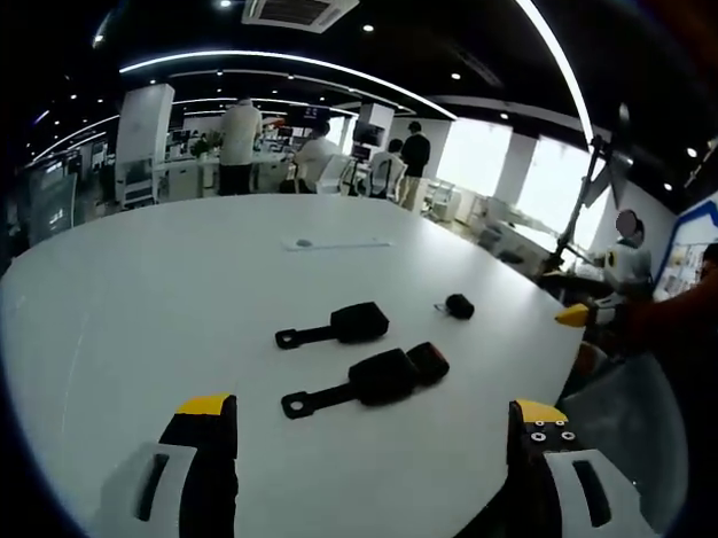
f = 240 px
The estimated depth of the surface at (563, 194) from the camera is 296 centimeters.
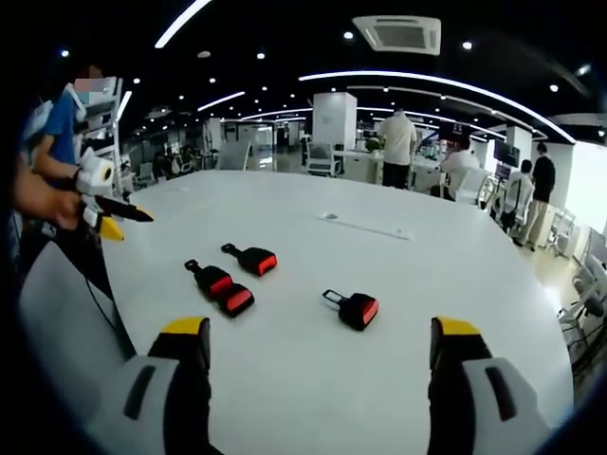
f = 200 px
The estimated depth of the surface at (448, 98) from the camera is 327 centimeters.
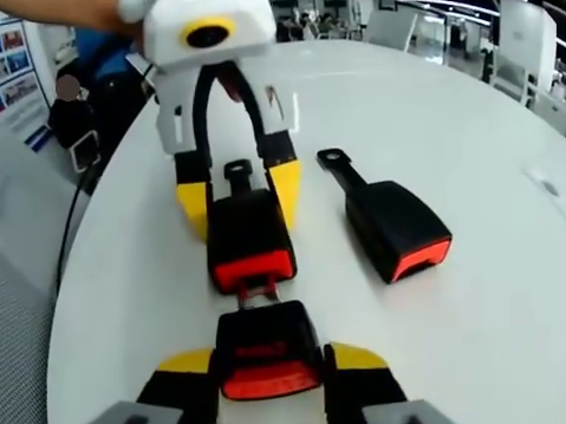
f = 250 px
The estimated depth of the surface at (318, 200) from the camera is 21 centimeters.
